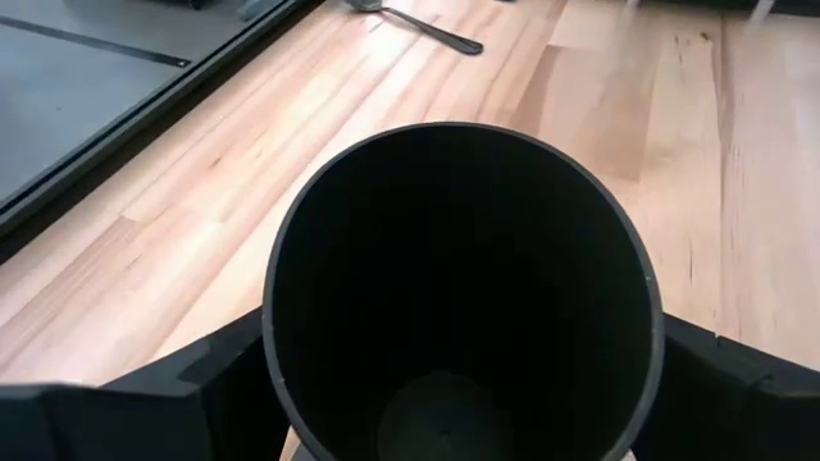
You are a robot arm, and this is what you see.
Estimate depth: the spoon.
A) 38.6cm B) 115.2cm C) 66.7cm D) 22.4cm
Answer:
A
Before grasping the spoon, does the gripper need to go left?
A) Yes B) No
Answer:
B
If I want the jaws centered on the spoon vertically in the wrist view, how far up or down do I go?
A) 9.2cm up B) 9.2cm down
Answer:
A
